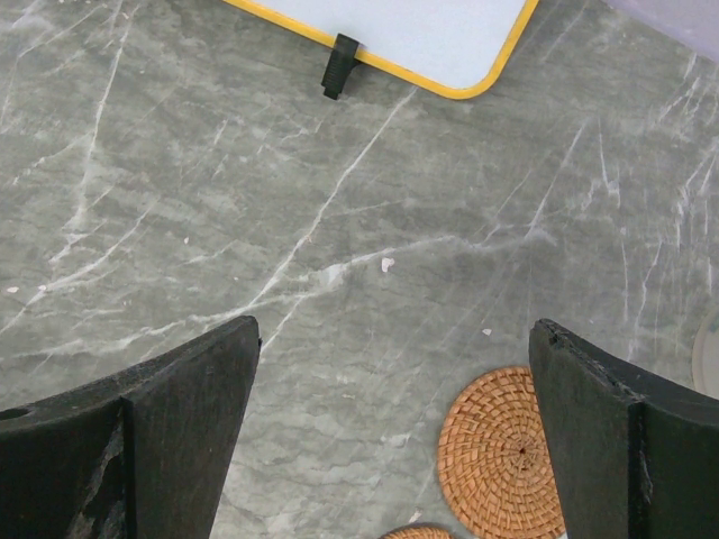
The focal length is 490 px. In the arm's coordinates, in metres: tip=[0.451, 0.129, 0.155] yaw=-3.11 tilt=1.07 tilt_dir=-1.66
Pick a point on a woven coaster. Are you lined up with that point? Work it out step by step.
Woven coaster: at (493, 466)
Going straight down, the gripper lands at: (350, 342)
Gap right in the image ~ 0.088 m
Gap up in the image ~ -0.073 m
Image right, in the arm's axes = (cos(yaw), sin(yaw)) = (cos(-3.11), sin(-3.11)) = (-1.000, -0.032)
Image up, in the arm's axes = (-sin(yaw), cos(yaw)) = (0.032, -1.000)
Move = gap right * image right + gap up * image up = 0.088 * (-1.000, -0.032) + (-0.073) * (0.032, -1.000) = (-0.090, 0.070) m
New position = tip + move = (0.451, 0.129) + (-0.090, 0.070) = (0.361, 0.199) m
Distance to move = sqrt((-0.090)**2 + 0.070**2) = 0.114 m
Lined up (within 0.02 m)? 0.114 >= 0.02, so no
